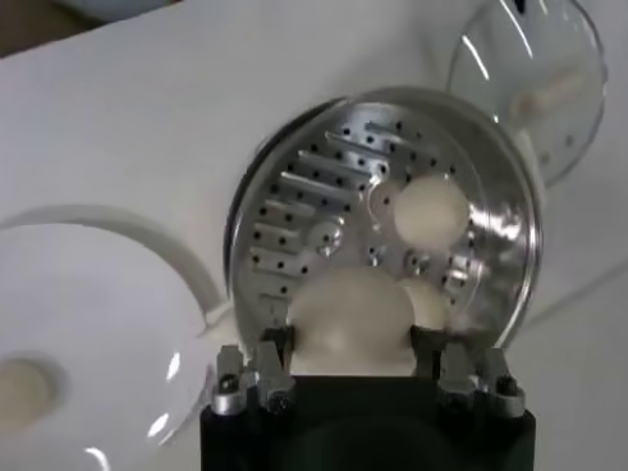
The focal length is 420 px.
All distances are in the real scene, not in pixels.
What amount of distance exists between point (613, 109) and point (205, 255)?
2.214 feet

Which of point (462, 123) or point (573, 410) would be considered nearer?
point (462, 123)

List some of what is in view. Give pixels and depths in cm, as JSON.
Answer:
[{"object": "tray", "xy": [305, 205], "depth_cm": 39.7}]

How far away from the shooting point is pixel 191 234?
1.697 ft

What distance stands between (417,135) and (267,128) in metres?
0.193

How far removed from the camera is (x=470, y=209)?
1.477 feet

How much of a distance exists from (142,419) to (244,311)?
0.273 meters

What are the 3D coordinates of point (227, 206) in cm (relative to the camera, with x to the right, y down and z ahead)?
(-10.7, -3.5, 52.2)

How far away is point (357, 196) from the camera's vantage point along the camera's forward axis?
41.1 centimetres

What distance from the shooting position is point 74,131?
1.525 ft

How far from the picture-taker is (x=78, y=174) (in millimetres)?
473

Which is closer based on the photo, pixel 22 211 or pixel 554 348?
pixel 22 211

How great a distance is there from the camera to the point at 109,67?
18.21 inches

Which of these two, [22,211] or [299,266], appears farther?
[22,211]

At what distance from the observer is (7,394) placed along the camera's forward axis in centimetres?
49.2

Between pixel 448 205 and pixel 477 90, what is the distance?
0.930ft

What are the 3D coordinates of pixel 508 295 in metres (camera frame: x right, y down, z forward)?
(0.196, 0.060, 0.412)

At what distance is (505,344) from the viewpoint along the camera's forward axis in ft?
1.312
